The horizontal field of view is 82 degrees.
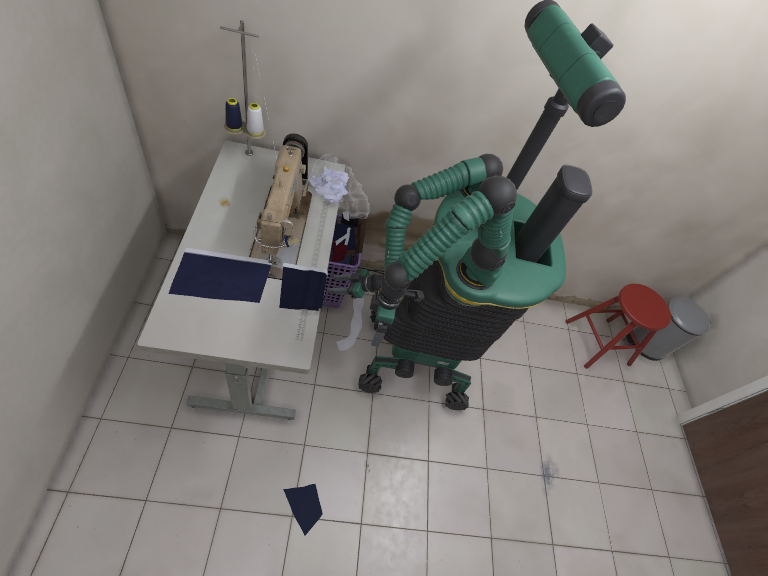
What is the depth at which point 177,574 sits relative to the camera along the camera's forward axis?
170.6 cm

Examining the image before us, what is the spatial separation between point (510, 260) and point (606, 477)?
4.925ft

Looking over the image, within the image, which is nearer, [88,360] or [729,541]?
[88,360]

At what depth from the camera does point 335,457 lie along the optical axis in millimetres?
2064

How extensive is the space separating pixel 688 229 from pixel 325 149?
74.47 inches

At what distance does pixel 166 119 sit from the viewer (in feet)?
6.388

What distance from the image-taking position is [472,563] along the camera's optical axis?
193.2cm

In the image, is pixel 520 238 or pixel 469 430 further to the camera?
pixel 469 430

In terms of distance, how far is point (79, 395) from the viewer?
74.80 inches

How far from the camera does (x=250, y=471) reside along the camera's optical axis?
1.958 metres

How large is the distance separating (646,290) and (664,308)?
0.129 metres

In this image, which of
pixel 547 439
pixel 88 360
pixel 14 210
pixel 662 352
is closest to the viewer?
pixel 14 210

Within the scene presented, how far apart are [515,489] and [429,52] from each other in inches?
77.82

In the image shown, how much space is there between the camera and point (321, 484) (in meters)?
1.987

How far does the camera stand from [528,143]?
1.245m

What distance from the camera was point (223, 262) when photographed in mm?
1638

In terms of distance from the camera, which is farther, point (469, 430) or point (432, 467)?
point (469, 430)

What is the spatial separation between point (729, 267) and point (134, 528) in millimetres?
3230

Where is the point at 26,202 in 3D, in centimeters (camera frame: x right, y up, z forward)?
(-111.4, 26.7, 138.0)

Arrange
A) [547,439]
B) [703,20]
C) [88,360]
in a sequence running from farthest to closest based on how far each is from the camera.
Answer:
[547,439] → [88,360] → [703,20]

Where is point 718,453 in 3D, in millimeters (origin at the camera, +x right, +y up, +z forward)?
(1731, -856, 2290)

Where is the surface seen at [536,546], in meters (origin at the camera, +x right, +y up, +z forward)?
(0.697, -1.182, 2.024)

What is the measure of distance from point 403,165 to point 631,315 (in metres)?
1.435
